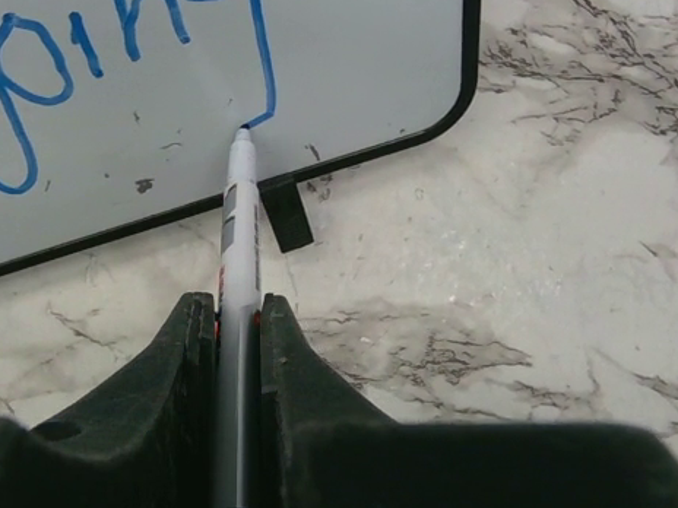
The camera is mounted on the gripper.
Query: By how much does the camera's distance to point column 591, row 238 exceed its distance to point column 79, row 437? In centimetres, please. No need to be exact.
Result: I'd say 19 centimetres.
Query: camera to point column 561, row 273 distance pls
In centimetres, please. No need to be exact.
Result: About 26 centimetres from the camera.
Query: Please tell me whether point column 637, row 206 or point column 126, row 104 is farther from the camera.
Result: Point column 637, row 206 is farther.
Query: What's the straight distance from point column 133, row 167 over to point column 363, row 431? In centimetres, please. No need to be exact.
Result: Somewhere around 18 centimetres.
